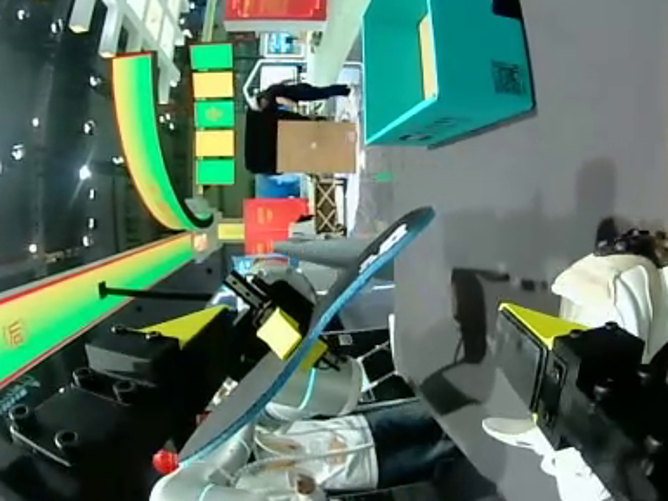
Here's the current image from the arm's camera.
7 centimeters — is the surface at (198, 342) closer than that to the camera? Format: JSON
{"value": false}
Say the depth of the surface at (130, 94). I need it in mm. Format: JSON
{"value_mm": 5946}
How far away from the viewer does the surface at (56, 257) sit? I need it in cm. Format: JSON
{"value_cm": 525.0}
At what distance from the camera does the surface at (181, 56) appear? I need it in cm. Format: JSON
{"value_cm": 691.6}
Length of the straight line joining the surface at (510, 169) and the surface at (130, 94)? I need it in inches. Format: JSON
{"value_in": 294.7}
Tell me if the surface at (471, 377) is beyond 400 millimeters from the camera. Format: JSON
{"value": true}
